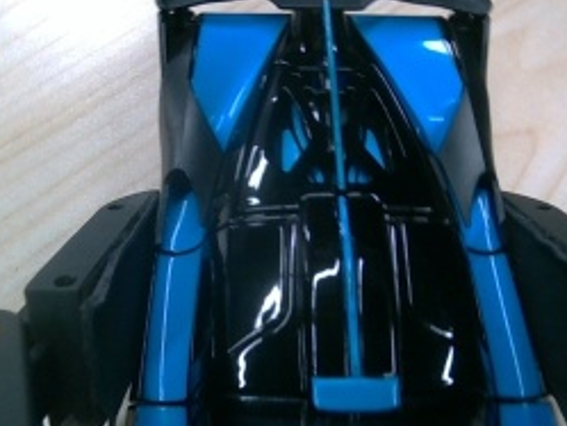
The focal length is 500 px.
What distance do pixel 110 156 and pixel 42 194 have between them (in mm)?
18

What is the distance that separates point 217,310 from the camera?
0.072 meters

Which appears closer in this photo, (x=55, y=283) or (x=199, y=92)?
(x=55, y=283)

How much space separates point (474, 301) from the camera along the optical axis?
7.3 centimetres

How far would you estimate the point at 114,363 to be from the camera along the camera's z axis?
0.224 ft

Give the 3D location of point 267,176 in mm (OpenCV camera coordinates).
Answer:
(-3, -6, 78)

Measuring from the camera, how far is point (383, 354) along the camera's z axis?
2.61 inches

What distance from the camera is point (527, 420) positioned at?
0.219 feet

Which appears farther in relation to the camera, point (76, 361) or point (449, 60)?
point (449, 60)

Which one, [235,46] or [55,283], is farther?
[235,46]

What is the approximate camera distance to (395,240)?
2.91 inches

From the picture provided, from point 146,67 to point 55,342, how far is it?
90mm

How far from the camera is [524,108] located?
0.133m

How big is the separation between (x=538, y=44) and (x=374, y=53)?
8.3 cm

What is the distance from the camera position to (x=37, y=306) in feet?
0.202

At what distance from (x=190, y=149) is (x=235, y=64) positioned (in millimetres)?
18

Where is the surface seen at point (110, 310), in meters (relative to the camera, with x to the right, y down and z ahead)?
(-0.023, 0.013, 0.066)

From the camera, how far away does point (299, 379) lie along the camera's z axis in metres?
0.066

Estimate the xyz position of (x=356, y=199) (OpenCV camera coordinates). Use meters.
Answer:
(0.011, -0.002, 0.074)
